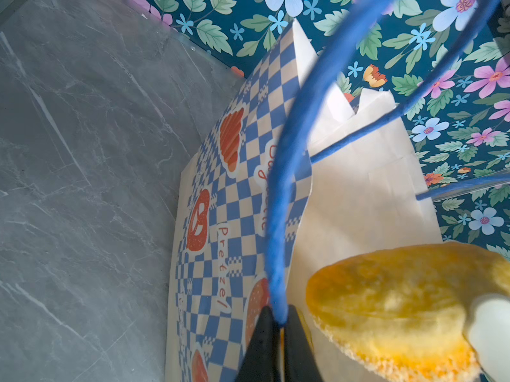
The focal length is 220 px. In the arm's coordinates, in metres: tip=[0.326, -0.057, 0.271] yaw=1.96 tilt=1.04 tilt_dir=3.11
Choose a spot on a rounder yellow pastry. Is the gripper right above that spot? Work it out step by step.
Rounder yellow pastry: at (402, 312)
Going straight down, the gripper lands at: (245, 315)
Offset right in the image ≈ 0.052 m
Offset up in the image ≈ 0.001 m
Image right, in the arm's axes = (cos(yaw), sin(yaw)) = (cos(1.96), sin(1.96)) = (-0.379, 0.925)
Image up, in the arm's axes = (-sin(yaw), cos(yaw)) = (-0.925, -0.379)
Move = offset right * image right + offset up * image up = 0.052 * (-0.379, 0.925) + 0.001 * (-0.925, -0.379) = (-0.021, 0.048) m
Goal = tip + move = (0.326, -0.057) + (-0.021, 0.048) = (0.305, -0.009) m
Length of the move = sqrt((-0.021)^2 + 0.048^2) = 0.052 m
Lined up (within 0.02 m)? 0.052 >= 0.02, so no
